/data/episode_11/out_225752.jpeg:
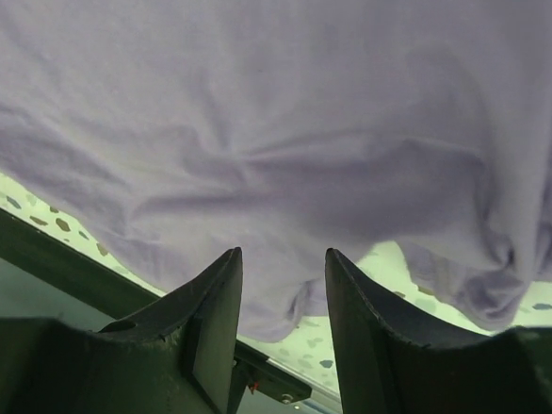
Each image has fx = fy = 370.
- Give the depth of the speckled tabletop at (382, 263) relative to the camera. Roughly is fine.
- Roughly 235 millimetres.
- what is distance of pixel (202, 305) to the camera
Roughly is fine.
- Roughly 89 millimetres.
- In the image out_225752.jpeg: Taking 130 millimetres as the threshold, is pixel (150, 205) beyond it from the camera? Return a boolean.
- True
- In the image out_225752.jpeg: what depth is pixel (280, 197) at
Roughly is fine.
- Roughly 223 millimetres.
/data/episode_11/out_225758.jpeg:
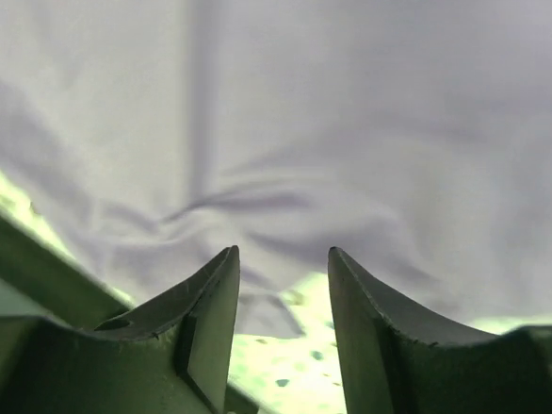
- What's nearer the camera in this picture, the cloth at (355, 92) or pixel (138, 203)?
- The cloth at (355, 92).
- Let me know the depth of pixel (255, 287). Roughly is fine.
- Roughly 298 millimetres.
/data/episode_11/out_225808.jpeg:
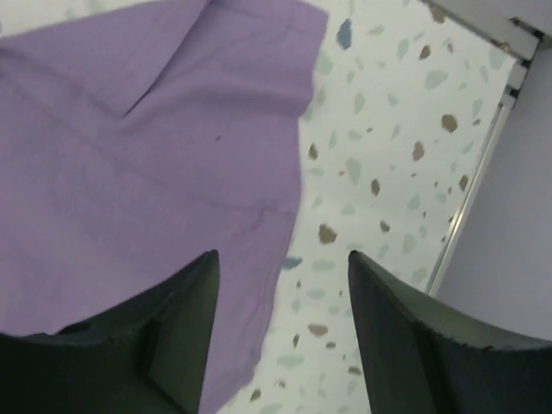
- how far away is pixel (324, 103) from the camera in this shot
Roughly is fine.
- Roughly 289 millimetres.
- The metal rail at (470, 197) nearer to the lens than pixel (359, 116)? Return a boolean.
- False
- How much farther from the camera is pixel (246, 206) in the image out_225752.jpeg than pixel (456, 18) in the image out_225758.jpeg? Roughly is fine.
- 84 millimetres.
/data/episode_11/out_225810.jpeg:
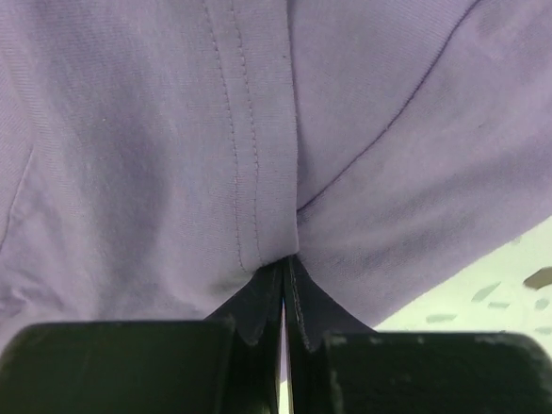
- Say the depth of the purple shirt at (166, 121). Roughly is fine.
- Roughly 113 millimetres.
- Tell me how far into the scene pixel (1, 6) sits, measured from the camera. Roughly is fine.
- Roughly 93 millimetres.
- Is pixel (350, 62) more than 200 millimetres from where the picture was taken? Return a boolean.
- False
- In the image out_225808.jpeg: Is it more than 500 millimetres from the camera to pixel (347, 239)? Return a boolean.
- False
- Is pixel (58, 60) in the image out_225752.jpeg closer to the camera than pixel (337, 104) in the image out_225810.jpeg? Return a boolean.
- False
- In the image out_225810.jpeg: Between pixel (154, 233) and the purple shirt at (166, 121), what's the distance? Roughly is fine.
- Roughly 43 millimetres.
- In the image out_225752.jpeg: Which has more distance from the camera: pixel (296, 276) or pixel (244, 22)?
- Pixel (296, 276).
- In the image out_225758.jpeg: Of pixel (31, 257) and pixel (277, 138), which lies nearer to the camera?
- Pixel (277, 138).
